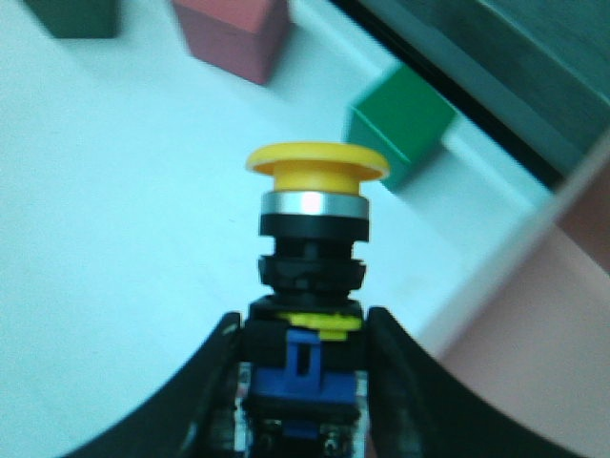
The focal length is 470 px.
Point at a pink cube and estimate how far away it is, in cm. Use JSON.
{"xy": [238, 35], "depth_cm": 29.4}
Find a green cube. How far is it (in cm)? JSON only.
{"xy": [67, 18], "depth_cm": 32.5}
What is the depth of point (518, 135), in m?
0.32
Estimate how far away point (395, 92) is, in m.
0.29
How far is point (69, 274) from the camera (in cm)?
30.1
